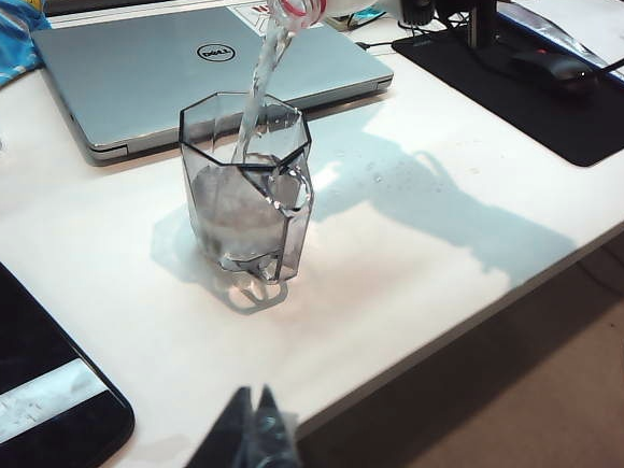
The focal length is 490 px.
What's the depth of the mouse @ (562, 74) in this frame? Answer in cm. Depth: 55.6cm.
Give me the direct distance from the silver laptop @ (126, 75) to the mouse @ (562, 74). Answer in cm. About 47.1cm.
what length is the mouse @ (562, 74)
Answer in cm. Roughly 10.2cm.
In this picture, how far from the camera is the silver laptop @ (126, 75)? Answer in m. Close to 0.471m.
